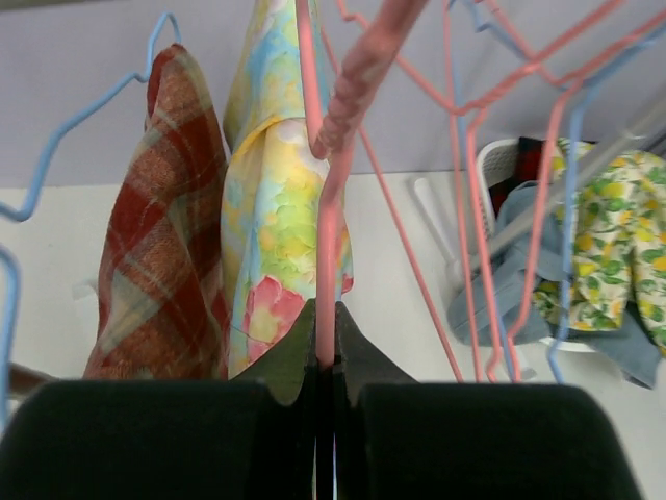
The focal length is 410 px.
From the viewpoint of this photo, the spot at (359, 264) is 64.5 cm away.
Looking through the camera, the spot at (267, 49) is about 22.7 cm away.
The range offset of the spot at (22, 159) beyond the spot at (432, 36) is 9.0 cm.
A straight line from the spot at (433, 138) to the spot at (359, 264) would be 23.5 cm long.
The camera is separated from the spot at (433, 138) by 65.2 cm.
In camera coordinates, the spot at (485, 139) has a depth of 67.5 cm.
